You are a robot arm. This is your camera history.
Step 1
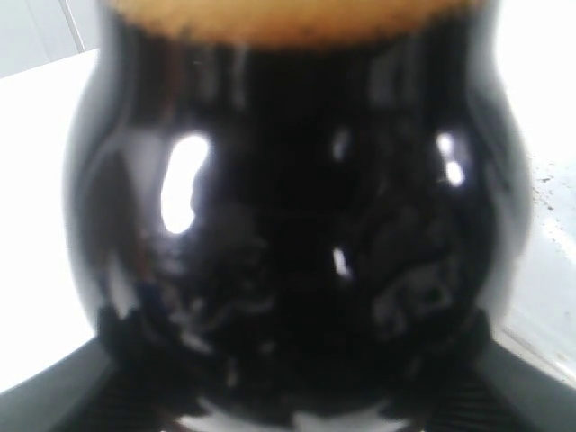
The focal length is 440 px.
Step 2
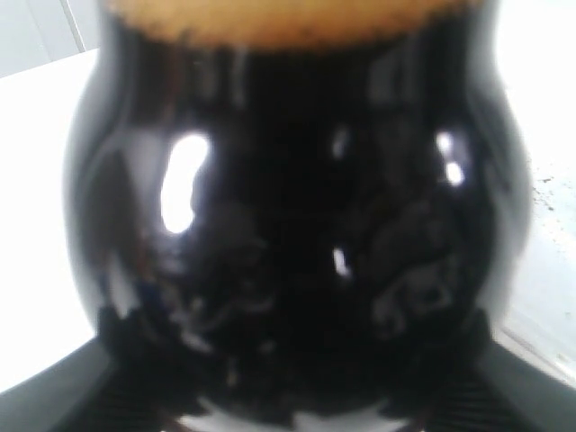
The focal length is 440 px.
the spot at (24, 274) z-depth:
10 inches
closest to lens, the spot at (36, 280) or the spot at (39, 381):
the spot at (39, 381)
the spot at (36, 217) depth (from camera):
12 inches
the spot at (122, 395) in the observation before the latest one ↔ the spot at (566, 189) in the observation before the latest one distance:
12 inches
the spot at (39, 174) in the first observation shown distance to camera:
13 inches
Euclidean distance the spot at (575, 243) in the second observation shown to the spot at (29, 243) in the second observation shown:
13 inches
